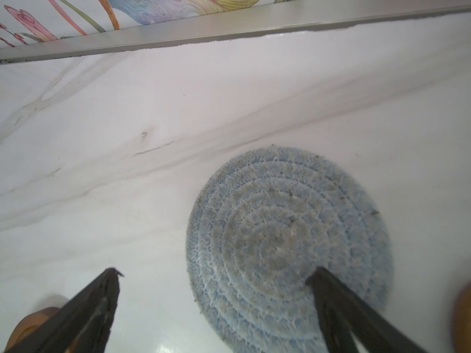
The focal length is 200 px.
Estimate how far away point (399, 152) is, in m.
0.10
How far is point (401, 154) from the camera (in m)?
0.10
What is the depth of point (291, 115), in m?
0.12
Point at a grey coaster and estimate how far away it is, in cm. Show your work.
Location: (286, 238)
Edge pixels: (185, 249), (391, 249)
Size in pixels = 391 - 185 = 206 px
Real size: about 11.1 cm
Distance from the camera = focal length * real size / size in pixels = 200 * 11.1 / 206 = 10.8 cm
